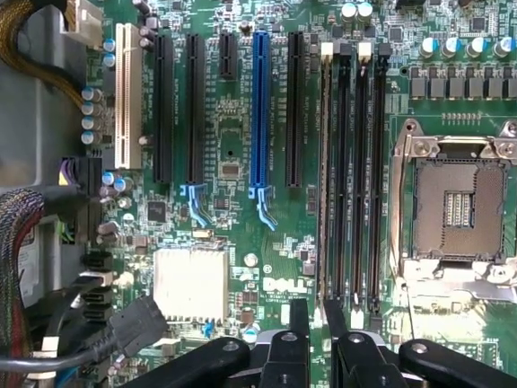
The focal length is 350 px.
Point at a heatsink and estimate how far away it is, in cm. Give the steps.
Pixel: (190, 277)
Edge pixels: (154, 283), (227, 285)
Span in the image = sqrt((227 - 154)^2 + (285 - 283)^2) = 73 px
Physical span ≈ 4.4 cm
Distance = focal length * physical span / span in the image = 350 * 4.4 / 73 = 21.1 cm
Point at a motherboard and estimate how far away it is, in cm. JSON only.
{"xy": [314, 132], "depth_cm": 21.2}
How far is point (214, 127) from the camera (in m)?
0.220
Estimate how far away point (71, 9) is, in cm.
19.5
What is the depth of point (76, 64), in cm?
22.4
